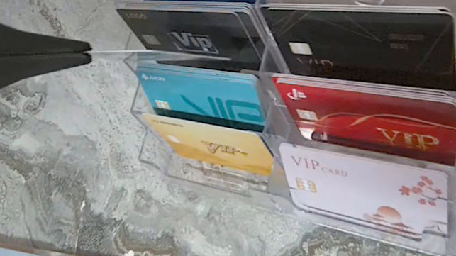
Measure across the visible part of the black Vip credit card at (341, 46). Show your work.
Real span ~ 8.7 cm
Edges: (277, 45), (455, 50)
Apparent span = sqrt((455 - 277)**2 + (50 - 45)**2) = 178 px
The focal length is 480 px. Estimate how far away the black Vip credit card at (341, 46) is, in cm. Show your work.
Distance from the camera = focal length * real span / apparent span = 480 * 8.7 / 178 = 23.5 cm
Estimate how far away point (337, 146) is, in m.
0.244
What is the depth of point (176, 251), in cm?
31.7
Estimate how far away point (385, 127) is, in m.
0.234
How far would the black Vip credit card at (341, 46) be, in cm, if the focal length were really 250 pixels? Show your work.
Distance from the camera = focal length * real span / apparent span = 250 * 8.7 / 178 = 12.2 cm
